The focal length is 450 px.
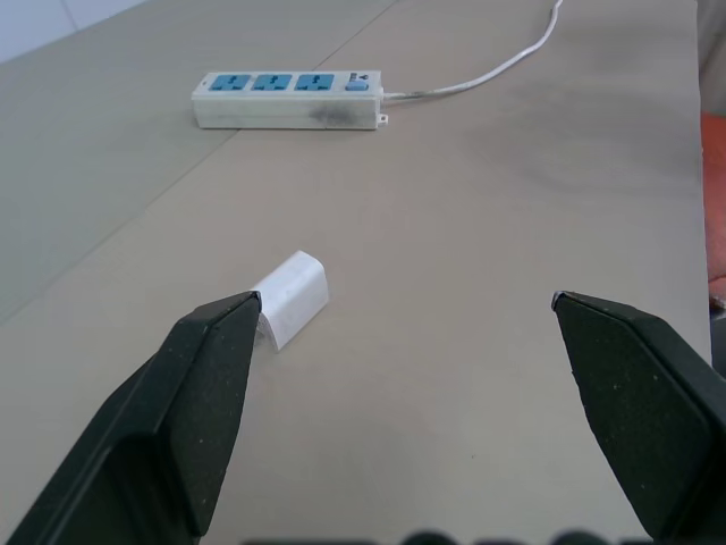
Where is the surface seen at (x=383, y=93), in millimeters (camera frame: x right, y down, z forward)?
(20, -173, 426)

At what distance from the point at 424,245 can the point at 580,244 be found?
10.3cm

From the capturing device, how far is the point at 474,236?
30.2cm

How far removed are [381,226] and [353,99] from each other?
0.135 metres

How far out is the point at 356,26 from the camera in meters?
0.571

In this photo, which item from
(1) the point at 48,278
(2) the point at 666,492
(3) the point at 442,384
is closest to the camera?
(2) the point at 666,492

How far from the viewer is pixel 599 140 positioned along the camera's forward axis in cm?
37.4

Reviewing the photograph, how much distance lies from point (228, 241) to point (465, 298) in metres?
0.165

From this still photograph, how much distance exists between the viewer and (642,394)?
7.1 centimetres

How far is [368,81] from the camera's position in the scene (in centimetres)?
39.1

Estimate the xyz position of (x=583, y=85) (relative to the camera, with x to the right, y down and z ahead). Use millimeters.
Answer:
(217, -186, 435)

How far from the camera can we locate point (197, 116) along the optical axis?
407 mm

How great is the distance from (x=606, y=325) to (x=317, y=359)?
181mm

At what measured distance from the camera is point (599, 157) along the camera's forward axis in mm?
358

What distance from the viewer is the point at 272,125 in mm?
405

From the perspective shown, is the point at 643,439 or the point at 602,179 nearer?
the point at 643,439

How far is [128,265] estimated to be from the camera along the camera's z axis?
301mm

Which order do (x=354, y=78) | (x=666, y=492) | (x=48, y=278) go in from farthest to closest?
(x=354, y=78)
(x=48, y=278)
(x=666, y=492)

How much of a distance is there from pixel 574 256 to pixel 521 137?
0.455ft

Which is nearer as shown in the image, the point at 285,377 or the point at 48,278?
the point at 285,377

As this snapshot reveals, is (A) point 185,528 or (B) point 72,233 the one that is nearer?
(A) point 185,528

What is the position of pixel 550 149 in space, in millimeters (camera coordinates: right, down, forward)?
(155, -104, 368)
